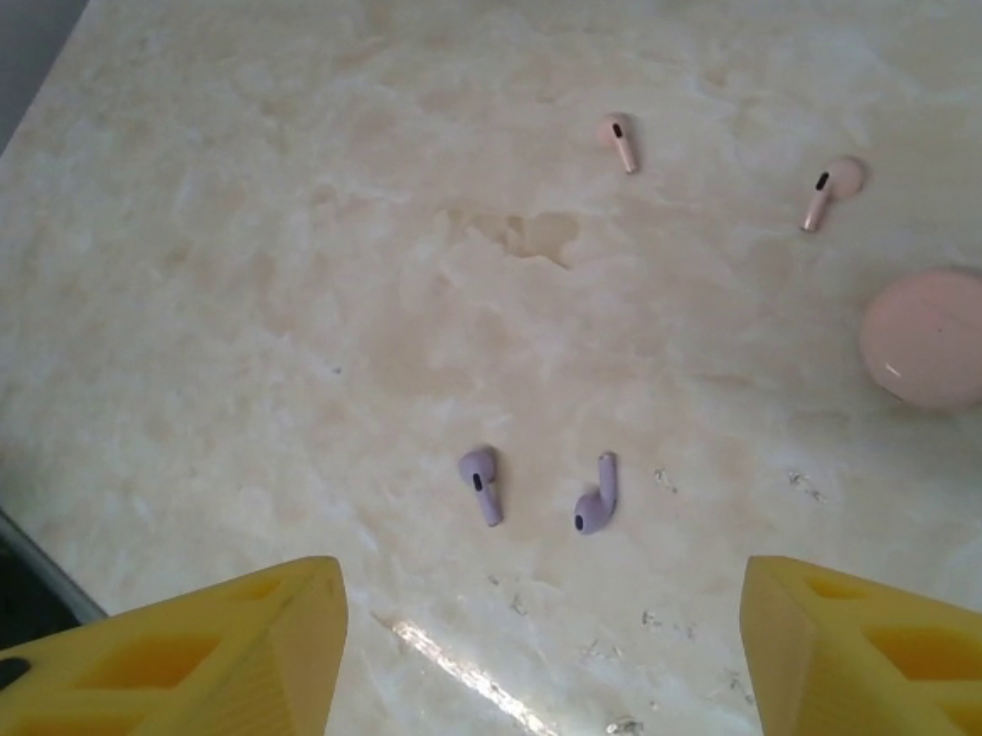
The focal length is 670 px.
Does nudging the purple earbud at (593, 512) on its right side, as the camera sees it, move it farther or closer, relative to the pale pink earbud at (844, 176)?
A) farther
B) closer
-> A) farther
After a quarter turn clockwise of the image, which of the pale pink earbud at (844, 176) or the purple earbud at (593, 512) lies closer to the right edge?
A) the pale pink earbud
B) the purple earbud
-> A) the pale pink earbud
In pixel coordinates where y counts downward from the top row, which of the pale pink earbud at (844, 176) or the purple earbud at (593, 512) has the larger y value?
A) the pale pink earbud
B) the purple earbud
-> B) the purple earbud
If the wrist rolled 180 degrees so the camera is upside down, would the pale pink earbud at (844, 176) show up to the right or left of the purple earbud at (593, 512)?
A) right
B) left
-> B) left
